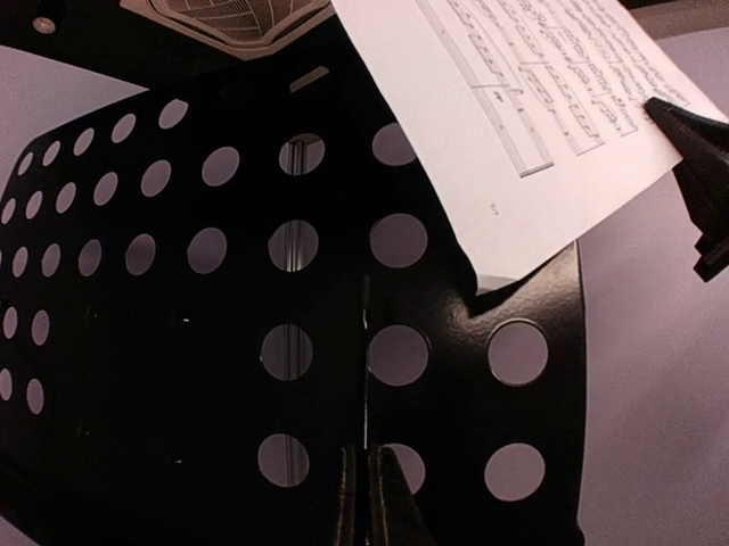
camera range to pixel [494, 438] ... 0.130 m
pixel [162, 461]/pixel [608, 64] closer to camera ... pixel [162, 461]
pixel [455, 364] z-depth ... 0.140 m
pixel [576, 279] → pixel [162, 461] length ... 0.205 m
